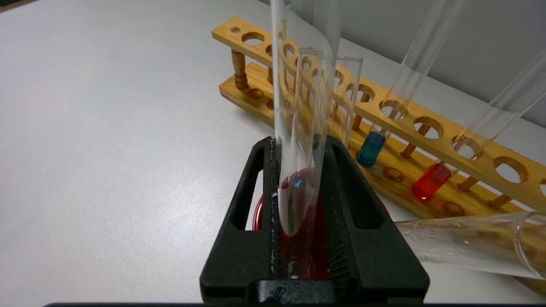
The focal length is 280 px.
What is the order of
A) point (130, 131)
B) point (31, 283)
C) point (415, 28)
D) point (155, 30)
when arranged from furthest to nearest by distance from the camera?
1. point (155, 30)
2. point (415, 28)
3. point (130, 131)
4. point (31, 283)

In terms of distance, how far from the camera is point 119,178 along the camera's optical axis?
0.27 meters

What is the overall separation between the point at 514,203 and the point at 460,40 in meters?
0.20

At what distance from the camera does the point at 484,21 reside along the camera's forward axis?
0.32 m

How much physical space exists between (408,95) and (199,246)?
0.670ft

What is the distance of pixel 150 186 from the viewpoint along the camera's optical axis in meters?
0.27

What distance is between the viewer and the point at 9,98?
0.32 meters

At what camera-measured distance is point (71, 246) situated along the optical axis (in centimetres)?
22.8

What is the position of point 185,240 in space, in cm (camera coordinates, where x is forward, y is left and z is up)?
(23.7, 7.7, -7.2)

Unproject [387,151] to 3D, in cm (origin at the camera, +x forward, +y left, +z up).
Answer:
(28.7, -11.6, 0.5)

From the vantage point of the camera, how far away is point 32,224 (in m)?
0.24

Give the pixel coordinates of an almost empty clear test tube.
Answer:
(294, 107)

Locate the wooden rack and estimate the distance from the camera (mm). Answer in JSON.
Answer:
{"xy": [448, 123], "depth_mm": 213}

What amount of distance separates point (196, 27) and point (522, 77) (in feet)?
1.38

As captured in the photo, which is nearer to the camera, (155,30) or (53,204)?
(53,204)

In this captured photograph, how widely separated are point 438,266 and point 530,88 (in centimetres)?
15.9

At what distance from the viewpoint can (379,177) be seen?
27.0cm

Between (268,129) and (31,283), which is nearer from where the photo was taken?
(31,283)

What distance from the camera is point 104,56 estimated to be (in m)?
0.38
